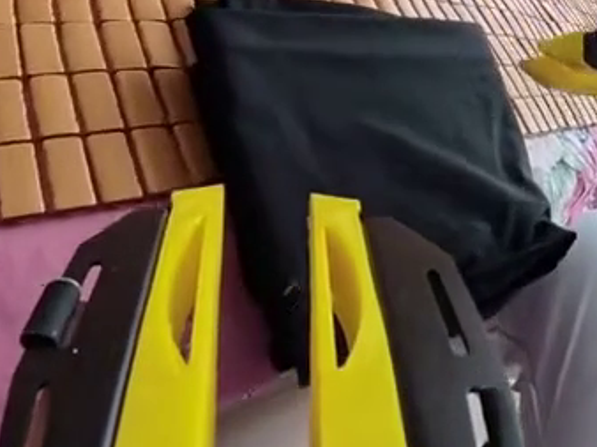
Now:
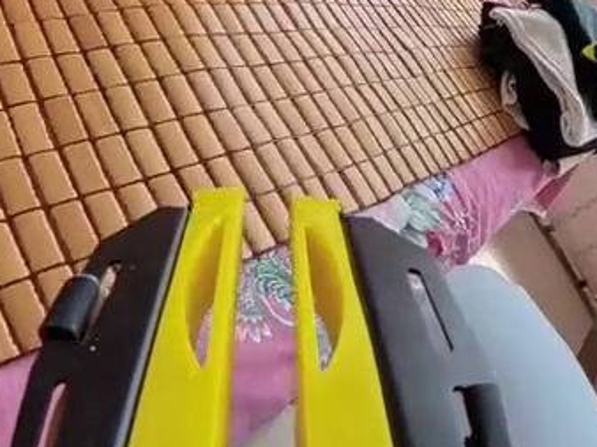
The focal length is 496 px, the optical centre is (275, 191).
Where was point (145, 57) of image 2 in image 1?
out of view
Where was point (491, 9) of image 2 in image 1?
out of view
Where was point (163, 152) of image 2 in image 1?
hidden
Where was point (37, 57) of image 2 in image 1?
out of view
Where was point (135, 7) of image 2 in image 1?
out of view
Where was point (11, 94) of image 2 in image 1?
out of view
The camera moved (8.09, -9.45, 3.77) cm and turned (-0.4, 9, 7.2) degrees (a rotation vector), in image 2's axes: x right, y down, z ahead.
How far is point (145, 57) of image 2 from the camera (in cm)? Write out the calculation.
Same point in image 1: out of view, so can't triangulate
Depth ≈ 37.8 cm
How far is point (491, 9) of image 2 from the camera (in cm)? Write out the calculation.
Same point in image 1: out of view, so can't triangulate
Depth ≈ 68.7 cm
